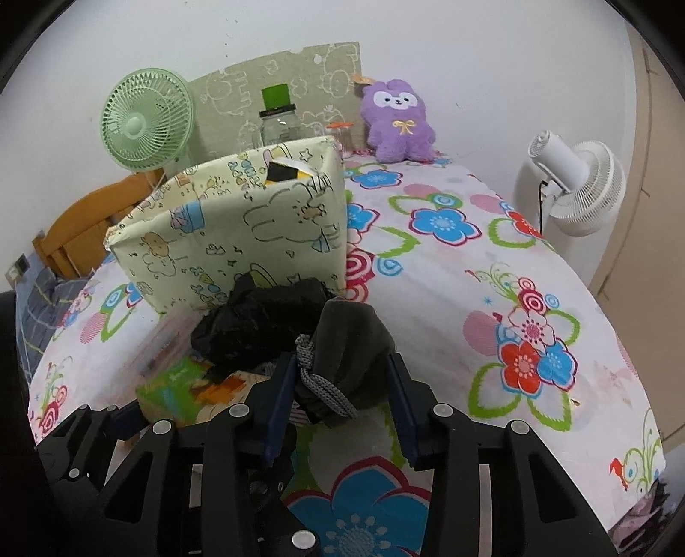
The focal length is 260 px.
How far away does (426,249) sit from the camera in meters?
0.24

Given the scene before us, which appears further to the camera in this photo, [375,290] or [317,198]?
[375,290]

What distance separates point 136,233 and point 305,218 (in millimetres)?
129

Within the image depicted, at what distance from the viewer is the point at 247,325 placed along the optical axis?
0.15 metres

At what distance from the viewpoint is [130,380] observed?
0.17 metres

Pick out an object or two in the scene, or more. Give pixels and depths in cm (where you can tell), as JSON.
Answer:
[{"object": "bin", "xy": [240, 227], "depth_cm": 15.6}, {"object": "jar", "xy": [278, 120], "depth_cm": 39.9}, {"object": "purple plush", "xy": [396, 122], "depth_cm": 41.5}, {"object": "green fan", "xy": [144, 122], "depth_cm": 28.8}, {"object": "white fan", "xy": [574, 189]}, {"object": "dark grey drawstring pouch", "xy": [351, 347], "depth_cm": 11.5}]

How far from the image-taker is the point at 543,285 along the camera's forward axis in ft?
0.60

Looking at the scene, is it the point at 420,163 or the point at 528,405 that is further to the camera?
the point at 420,163

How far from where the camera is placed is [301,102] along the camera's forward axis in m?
0.49

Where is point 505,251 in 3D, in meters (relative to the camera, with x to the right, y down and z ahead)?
(0.164, -0.042, 0.224)

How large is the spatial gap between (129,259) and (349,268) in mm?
194

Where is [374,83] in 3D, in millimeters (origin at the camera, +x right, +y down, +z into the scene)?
(74, -455, 436)

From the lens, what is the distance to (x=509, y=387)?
130 millimetres

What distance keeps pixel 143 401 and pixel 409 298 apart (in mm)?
193

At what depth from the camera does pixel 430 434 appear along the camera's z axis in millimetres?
69

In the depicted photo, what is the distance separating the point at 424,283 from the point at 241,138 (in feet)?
1.92

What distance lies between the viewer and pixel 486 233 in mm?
249

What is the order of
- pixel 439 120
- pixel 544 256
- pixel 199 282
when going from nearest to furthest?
pixel 199 282 < pixel 544 256 < pixel 439 120
